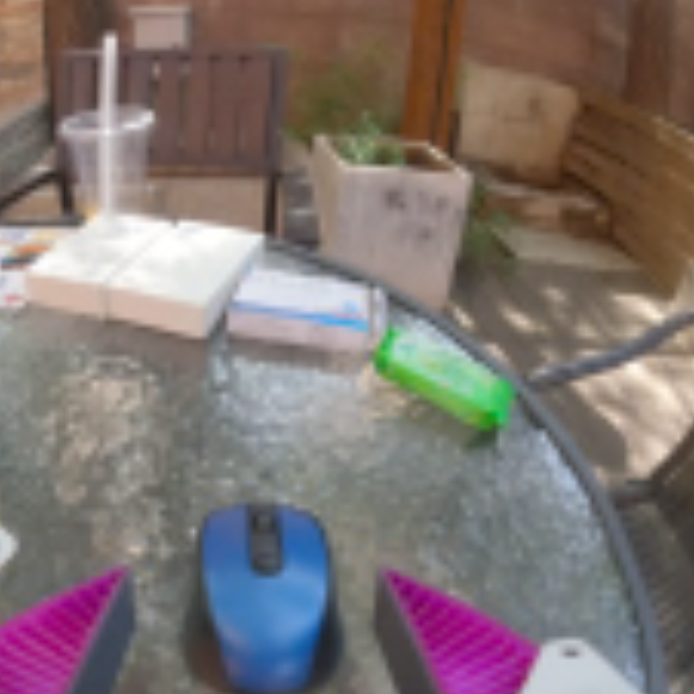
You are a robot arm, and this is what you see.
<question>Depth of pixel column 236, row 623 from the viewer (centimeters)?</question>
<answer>Approximately 16.7 cm.</answer>
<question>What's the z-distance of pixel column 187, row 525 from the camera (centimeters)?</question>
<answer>Its depth is about 23.4 cm.</answer>
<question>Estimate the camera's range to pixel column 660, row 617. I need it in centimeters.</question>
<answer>Somewhere near 59.5 cm.</answer>
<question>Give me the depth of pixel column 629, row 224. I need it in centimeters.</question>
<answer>It's about 273.0 cm away.</answer>
